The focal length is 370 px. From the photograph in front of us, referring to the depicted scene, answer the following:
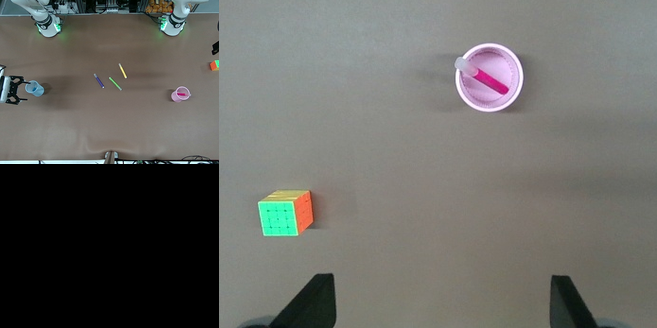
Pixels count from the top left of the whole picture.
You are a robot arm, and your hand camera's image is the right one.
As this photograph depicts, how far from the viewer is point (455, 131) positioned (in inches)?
23.68

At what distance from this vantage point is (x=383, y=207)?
2.127 ft

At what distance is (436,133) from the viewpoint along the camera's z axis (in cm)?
60.6

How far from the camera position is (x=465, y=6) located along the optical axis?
0.552 metres

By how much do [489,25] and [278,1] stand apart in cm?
32.9

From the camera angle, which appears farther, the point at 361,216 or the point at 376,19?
the point at 361,216

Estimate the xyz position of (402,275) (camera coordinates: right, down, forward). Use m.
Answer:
(-0.063, 0.203, 0.678)

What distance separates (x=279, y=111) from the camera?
24.61 inches

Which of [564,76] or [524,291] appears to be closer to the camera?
[564,76]

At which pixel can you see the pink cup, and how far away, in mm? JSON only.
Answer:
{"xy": [510, 94], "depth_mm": 504}

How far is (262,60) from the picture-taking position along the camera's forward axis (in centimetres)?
60.7

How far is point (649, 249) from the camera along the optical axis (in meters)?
0.616

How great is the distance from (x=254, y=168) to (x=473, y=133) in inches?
15.03

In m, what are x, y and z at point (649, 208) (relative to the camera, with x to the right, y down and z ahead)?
(0.360, 0.076, 0.598)

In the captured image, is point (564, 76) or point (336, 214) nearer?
point (564, 76)

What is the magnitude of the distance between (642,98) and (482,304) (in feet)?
1.489

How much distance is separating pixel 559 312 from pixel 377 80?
519 millimetres

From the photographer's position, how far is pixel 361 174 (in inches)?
25.08
